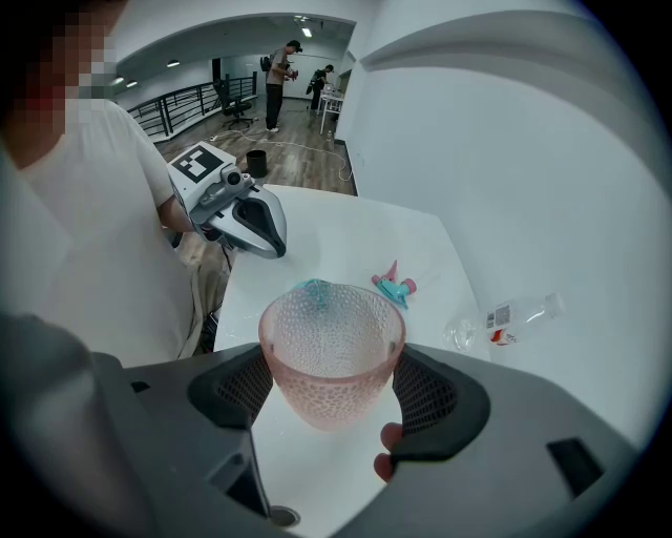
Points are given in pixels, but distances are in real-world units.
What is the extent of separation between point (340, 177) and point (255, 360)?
2159 millimetres

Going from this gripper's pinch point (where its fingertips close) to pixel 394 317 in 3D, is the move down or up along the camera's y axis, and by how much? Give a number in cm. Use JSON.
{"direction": "up", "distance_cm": 2.2}

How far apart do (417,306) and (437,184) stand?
584 mm

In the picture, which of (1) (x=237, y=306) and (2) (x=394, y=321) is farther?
(1) (x=237, y=306)

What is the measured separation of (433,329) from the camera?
0.289 metres

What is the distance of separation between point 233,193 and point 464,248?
2.092 ft

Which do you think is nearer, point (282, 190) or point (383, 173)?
point (282, 190)

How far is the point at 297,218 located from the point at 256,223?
0.162 m

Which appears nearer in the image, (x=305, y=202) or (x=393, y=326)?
(x=393, y=326)

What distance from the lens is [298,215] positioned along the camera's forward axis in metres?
0.361

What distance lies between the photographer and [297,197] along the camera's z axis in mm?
395

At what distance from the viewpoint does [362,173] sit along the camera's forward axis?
154.4cm

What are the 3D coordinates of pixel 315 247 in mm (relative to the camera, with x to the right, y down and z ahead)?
(-40, -40, 326)

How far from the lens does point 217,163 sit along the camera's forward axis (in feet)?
0.517

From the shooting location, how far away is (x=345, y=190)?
170.2cm

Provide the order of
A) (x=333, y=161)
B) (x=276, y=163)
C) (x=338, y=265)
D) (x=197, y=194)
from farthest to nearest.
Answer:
1. (x=333, y=161)
2. (x=276, y=163)
3. (x=338, y=265)
4. (x=197, y=194)

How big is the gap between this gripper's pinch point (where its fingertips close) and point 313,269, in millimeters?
202

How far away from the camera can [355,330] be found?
104mm

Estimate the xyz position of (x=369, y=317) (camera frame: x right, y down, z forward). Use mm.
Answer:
(23, 34, 100)

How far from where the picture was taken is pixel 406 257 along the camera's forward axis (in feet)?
1.213

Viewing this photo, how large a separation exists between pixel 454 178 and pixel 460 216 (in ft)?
0.546

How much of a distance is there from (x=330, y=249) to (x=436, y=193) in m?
0.586

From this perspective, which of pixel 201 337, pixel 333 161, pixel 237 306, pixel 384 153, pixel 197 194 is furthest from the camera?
pixel 333 161

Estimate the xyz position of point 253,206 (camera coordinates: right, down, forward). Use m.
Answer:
(-0.113, -0.083, 0.198)

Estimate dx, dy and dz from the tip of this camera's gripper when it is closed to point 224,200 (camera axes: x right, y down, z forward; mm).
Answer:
(-136, -139, 66)

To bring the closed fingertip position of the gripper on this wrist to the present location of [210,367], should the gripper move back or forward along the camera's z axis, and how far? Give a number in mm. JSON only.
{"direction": "back", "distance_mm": 59}

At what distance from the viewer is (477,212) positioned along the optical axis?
0.401 meters
